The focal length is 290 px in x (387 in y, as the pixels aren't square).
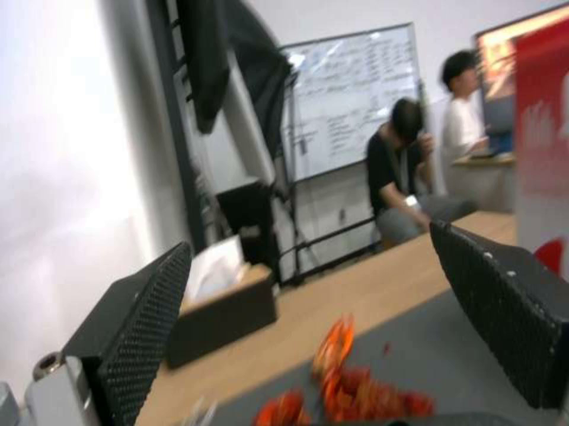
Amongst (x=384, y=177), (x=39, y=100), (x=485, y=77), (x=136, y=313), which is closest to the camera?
(x=136, y=313)

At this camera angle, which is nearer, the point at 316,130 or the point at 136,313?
the point at 136,313

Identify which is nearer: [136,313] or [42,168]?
[136,313]

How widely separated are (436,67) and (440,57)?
0.339 ft

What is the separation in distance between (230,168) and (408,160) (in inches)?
57.48

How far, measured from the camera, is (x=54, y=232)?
1.743 ft

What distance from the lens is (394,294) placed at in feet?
1.79

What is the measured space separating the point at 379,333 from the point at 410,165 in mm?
1692

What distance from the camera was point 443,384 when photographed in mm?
342

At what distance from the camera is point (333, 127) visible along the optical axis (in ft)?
8.89

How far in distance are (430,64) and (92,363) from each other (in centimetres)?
352.5

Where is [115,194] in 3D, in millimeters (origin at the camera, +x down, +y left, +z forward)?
(-31, 325, 557)

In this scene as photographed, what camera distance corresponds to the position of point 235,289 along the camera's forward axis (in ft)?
1.82

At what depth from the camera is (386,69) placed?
2830 millimetres

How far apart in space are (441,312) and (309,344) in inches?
8.49

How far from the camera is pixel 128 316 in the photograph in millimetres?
79

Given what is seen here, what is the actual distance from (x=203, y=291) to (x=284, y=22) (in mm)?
2453

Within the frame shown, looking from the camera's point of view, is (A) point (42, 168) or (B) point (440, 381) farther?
(A) point (42, 168)

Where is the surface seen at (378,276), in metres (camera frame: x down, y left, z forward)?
(0.100, -0.206, 0.626)

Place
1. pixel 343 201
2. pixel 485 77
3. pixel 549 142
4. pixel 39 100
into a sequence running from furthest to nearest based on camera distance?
pixel 343 201 → pixel 485 77 → pixel 39 100 → pixel 549 142

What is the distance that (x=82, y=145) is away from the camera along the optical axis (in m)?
0.54

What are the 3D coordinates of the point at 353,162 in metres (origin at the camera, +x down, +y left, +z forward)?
(-0.386, -0.677, 2.802)

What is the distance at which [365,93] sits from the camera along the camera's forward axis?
9.136 ft
